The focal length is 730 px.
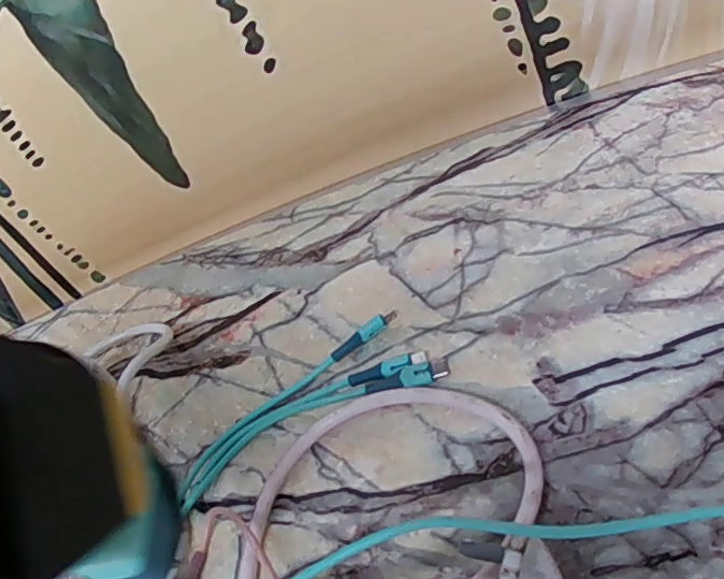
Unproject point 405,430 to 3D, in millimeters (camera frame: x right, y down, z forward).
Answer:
(19, 61, 312)

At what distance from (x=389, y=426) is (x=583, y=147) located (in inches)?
7.62

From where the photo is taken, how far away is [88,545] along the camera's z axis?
14.9 cm

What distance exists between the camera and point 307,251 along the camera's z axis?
438mm

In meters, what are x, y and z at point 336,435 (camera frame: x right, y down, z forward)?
(-0.012, 0.067, 0.329)

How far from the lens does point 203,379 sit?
403 millimetres

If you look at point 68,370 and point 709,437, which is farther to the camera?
point 709,437

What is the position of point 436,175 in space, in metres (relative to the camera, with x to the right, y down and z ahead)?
(0.045, -0.069, 0.432)

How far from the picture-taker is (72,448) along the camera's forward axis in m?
0.15

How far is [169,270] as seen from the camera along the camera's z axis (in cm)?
50.6

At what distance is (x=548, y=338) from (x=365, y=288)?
0.376ft

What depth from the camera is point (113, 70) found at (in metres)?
0.44

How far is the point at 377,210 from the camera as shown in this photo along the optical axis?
43.4 centimetres

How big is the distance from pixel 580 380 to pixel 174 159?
330 millimetres

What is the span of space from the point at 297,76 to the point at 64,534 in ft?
1.19

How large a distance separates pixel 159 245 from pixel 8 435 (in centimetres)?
41.9

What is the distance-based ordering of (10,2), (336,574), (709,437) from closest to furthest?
1. (709,437)
2. (336,574)
3. (10,2)

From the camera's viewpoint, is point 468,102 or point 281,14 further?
point 468,102

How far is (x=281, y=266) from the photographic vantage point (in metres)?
0.44

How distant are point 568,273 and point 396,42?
19.4cm

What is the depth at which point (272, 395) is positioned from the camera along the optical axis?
14.49 inches

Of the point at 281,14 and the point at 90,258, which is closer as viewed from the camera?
the point at 281,14

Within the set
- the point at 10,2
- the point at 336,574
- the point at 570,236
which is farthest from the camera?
the point at 10,2
